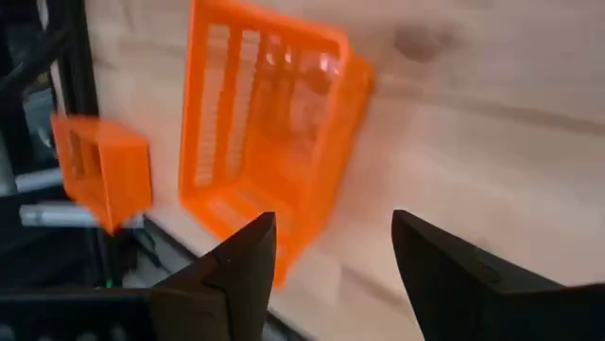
the basket at (101, 151) distance (gripper tips) - 0.342 m
